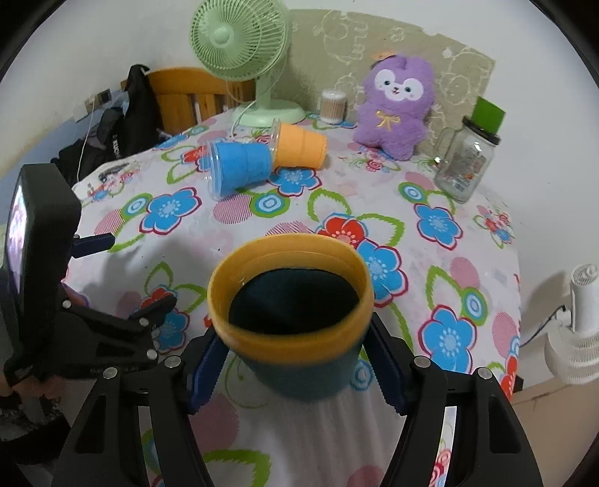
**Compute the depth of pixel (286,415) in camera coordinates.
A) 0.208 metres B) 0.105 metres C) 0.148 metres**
C)

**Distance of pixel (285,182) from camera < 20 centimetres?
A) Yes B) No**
B)

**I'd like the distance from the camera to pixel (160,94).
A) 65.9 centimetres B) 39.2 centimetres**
A)

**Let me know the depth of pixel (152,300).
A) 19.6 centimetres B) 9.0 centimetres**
A)

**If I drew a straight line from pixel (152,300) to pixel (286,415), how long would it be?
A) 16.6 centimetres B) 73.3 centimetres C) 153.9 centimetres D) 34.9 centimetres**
A)

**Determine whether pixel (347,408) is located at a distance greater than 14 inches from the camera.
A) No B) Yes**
A)

